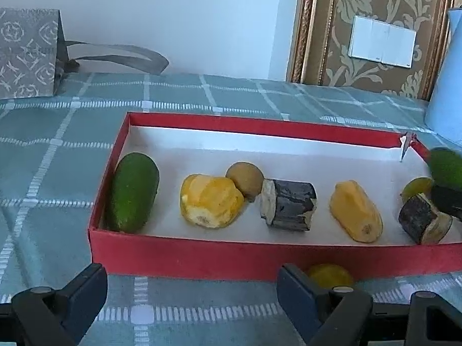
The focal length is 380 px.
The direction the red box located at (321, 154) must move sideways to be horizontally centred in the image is left.
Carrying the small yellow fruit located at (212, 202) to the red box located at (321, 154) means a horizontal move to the right in the frame.
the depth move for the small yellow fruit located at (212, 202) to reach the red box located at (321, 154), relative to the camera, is farther
